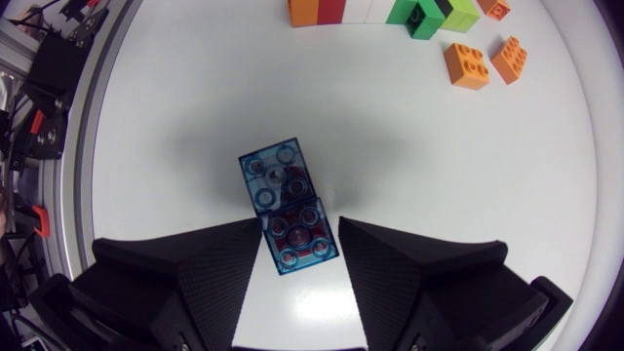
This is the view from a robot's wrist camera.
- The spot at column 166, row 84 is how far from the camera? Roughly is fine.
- That's 14 centimeters.
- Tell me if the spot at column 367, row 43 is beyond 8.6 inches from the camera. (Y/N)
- N
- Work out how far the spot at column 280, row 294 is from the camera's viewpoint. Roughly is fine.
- About 13 centimeters.
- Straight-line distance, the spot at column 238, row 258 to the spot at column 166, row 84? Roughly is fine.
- 14 centimeters
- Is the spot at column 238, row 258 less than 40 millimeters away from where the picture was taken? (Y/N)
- N
